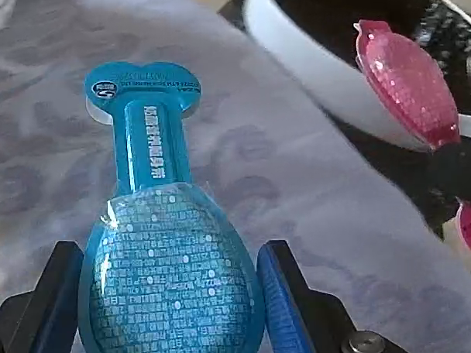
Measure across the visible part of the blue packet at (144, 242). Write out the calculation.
True span ≈ 3.7 cm
Endpoints: (87, 242), (242, 242)
Apparent span = 242 - 87 = 155 px
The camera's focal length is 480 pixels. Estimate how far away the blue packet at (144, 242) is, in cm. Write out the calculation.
Distance = focal length × true span / apparent span = 480 × 3.7 / 155 = 11.5 cm
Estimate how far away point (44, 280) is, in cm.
9.7
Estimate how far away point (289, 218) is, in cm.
18.4
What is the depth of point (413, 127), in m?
0.151
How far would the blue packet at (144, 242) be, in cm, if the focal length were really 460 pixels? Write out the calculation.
Distance = focal length × true span / apparent span = 460 × 3.7 / 155 = 11.0 cm
